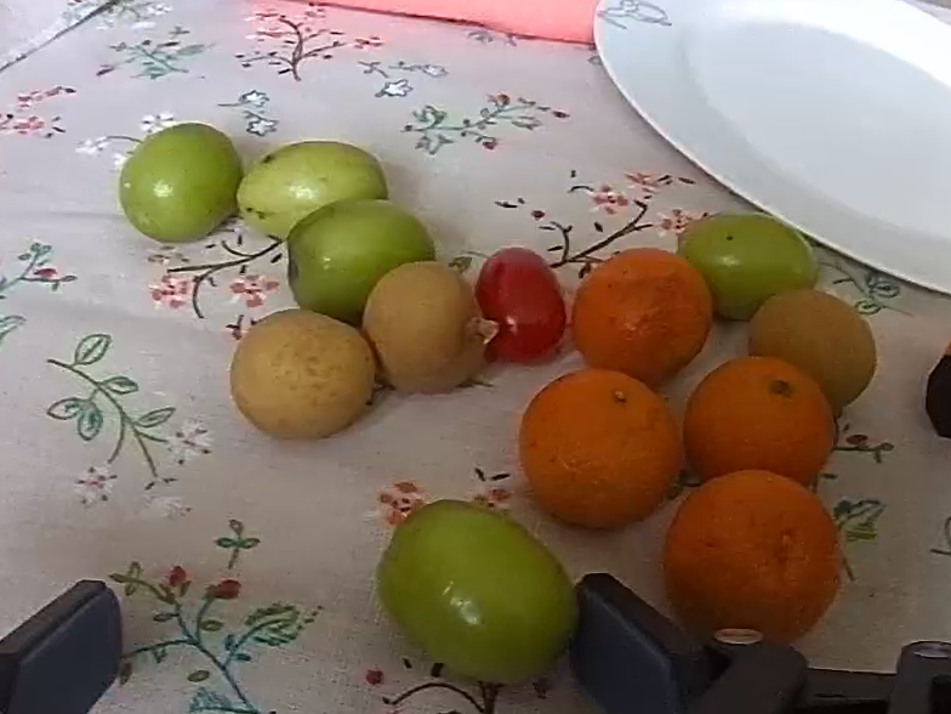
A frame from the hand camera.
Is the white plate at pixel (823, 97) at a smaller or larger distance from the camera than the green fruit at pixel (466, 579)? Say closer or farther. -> farther
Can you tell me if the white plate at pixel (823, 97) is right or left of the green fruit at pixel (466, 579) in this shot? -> right
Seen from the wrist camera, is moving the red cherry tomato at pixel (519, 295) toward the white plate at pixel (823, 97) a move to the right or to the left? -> right
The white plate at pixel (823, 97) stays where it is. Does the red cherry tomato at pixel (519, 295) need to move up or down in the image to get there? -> up
